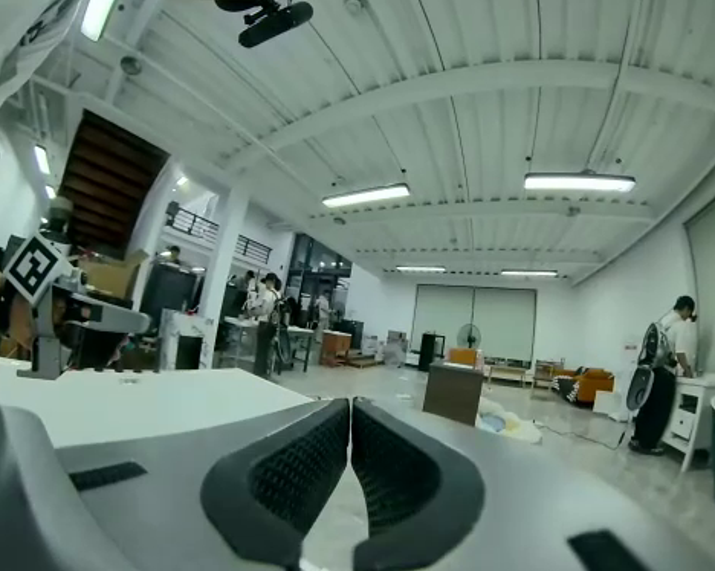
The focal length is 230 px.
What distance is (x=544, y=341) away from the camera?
4806 millimetres

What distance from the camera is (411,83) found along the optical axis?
4.628 ft

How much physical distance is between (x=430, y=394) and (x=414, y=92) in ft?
8.121

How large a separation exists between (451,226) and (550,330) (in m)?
3.988

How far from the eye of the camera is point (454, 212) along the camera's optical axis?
305.8 centimetres

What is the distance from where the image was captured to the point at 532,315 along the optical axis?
16.229ft

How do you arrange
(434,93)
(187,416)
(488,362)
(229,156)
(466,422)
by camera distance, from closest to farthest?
(187,416)
(434,93)
(466,422)
(229,156)
(488,362)

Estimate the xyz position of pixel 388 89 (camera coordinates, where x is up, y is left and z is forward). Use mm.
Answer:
(1584, -265, 1504)

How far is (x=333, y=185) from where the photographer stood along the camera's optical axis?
10.196ft

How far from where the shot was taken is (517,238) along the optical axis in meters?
3.734

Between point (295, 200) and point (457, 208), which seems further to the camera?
point (295, 200)

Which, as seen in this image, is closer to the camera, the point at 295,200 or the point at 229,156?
the point at 229,156

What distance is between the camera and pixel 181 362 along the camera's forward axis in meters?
1.904

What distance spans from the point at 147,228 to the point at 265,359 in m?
2.352

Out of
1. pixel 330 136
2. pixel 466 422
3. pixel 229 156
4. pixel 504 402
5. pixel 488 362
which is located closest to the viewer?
pixel 466 422

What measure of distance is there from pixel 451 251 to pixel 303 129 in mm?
4036

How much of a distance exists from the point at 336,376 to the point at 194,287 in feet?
9.433

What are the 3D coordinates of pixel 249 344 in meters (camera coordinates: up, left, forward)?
(-0.882, 1.599, 3.157)

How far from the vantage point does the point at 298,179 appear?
285.3cm

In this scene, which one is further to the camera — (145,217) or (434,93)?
(145,217)

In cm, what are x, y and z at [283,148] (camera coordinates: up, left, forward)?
(164.2, 87.9, 241.8)

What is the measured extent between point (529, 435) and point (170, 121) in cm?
498.2

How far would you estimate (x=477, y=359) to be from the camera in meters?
3.433
